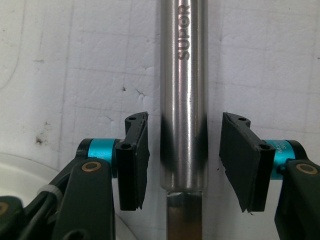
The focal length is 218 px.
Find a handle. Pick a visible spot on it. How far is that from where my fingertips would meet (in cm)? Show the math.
Where the fingertips would meet: pixel (182, 134), depth ~ 11.4 cm
Handle: pixel (182, 75), depth ~ 9.8 cm
Ahead = object depth - fingertip depth = 9.8 - 11.4 = -1.6 cm
Right of the fingertips ~ -0.1 cm
Down from the fingertips ~ -2.8 cm
Total distance = sqrt(ahead**2 + right**2 + down**2) = sqrt((-1.6)**2 + (-0.1)**2 + (-2.8)**2) = 3.2 cm
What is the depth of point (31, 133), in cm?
11.5
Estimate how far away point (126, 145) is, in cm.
7.2
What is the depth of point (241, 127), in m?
0.082
